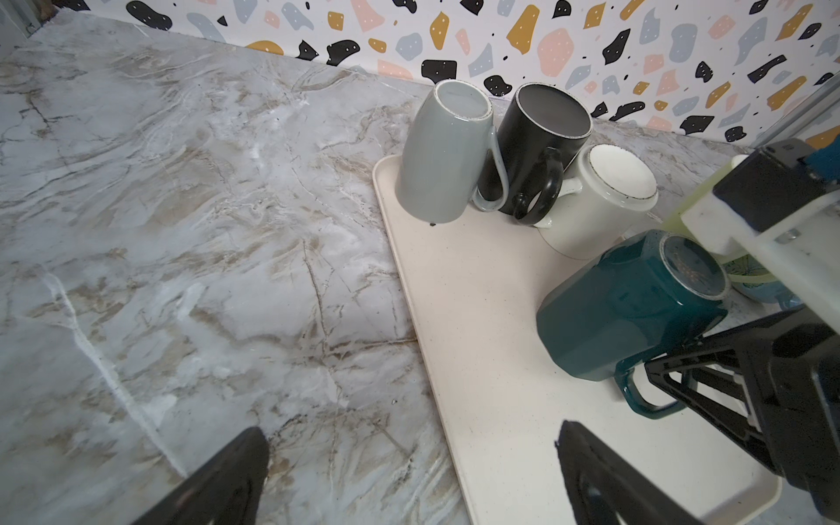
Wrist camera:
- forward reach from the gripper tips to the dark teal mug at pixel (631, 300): 3.7 in
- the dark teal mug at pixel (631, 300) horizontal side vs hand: Right
